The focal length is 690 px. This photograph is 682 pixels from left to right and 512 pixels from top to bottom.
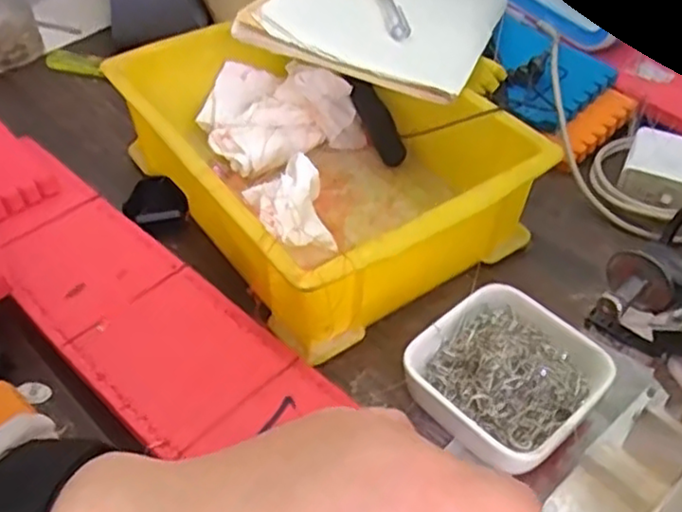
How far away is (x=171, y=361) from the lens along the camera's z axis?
1.136 feet

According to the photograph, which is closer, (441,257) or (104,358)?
(104,358)

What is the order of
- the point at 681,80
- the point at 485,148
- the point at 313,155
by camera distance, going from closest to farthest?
the point at 485,148, the point at 313,155, the point at 681,80

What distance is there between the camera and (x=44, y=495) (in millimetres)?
196

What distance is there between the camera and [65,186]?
1.448 feet

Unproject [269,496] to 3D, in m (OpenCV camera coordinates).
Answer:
(-0.021, 0.070, 0.203)

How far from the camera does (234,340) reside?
1.167ft

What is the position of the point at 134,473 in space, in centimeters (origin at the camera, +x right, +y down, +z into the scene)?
(-6.5, 6.8, 21.6)

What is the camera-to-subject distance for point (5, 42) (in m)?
0.564

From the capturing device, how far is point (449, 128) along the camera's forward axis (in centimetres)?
41.8

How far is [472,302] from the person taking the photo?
0.366 meters

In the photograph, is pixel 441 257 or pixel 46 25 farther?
pixel 46 25

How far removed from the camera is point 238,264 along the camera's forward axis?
0.405m

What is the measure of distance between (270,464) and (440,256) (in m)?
0.197

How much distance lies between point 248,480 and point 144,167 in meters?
0.312

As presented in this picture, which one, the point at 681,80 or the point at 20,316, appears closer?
the point at 20,316

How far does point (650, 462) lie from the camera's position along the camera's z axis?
0.298 metres

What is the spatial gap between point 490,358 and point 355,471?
14.8cm

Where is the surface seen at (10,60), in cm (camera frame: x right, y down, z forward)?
(-27.5, -16.3, 57.7)

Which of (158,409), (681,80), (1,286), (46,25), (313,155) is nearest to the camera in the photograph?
(158,409)

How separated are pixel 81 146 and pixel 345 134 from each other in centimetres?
20.9

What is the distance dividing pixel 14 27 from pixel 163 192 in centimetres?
24.4

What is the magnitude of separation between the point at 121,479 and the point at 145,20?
46.4 cm
